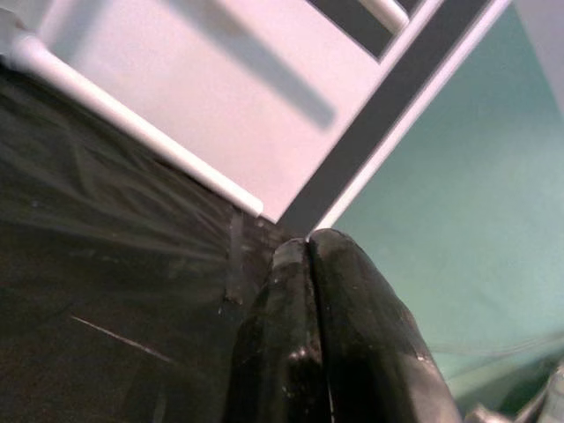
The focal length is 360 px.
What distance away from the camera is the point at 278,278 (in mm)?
73

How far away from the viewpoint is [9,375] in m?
0.17

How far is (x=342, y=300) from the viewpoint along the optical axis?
64 millimetres

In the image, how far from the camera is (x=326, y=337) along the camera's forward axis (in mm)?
62

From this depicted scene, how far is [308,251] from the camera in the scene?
85 mm

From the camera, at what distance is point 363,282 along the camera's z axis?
0.218ft

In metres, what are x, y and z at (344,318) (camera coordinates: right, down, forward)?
(0.010, 0.019, 0.061)

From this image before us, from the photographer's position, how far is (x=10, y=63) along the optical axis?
0.43 meters

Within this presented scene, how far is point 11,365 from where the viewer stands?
176 mm

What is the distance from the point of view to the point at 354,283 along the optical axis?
6.6 centimetres

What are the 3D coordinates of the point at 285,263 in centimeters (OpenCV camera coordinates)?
(0.0, 1.3, 7.9)
